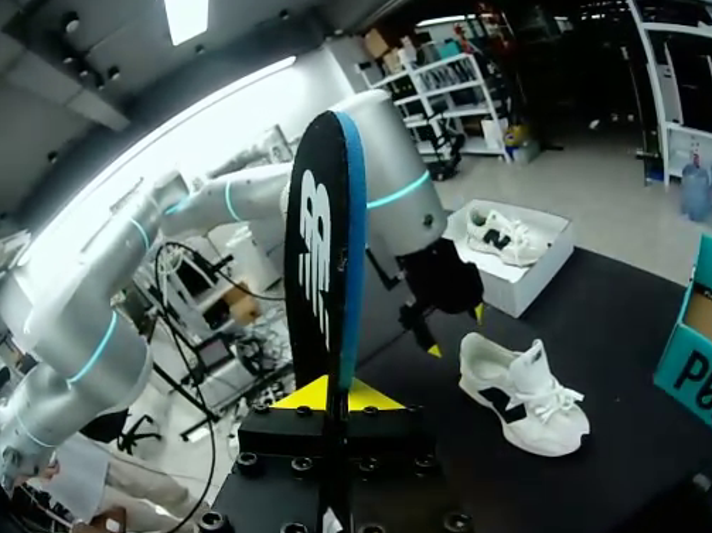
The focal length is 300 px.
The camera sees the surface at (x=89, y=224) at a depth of 10.9 feet.
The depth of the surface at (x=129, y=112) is 10.5 feet.
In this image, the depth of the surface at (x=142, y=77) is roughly 9.2 feet.
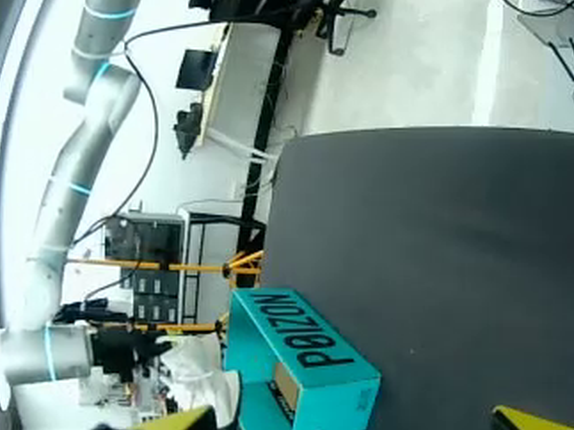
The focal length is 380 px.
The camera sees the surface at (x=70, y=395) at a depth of 9.7 feet.
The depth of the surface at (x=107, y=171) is 9.5 feet.
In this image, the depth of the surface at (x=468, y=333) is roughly 1.4 feet.
